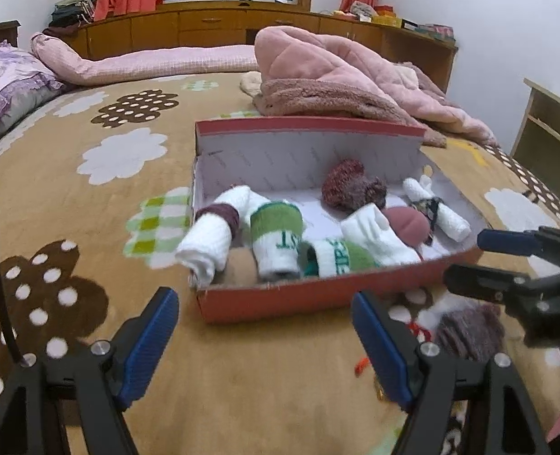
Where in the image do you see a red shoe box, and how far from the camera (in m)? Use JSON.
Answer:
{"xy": [320, 294], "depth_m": 0.184}

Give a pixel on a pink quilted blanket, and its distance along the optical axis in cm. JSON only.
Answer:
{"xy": [343, 82], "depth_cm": 40.7}

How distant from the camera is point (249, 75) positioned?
0.65 meters

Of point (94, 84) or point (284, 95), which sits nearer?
point (284, 95)

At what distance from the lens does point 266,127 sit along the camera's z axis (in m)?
0.27

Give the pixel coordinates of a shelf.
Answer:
[546,127]

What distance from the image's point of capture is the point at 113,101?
58.5 cm

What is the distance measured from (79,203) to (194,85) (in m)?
0.55

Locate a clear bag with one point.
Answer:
(469,335)

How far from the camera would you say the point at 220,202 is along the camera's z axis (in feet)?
0.68

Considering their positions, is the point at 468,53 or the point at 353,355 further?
the point at 468,53

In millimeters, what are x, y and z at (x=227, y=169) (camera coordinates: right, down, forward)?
(-56, -62, 289)

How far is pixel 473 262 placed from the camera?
0.748ft

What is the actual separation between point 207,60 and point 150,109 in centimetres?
42.5

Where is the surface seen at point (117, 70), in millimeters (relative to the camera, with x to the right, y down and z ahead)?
(-570, -559, 740)

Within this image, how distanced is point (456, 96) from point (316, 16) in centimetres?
127.8

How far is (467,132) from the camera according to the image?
563 mm

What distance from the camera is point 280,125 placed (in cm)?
26.8

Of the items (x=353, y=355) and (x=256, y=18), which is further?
(x=256, y=18)

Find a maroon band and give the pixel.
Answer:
(227,213)

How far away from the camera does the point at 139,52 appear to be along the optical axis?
3.471 ft

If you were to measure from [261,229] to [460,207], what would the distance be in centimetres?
23.3
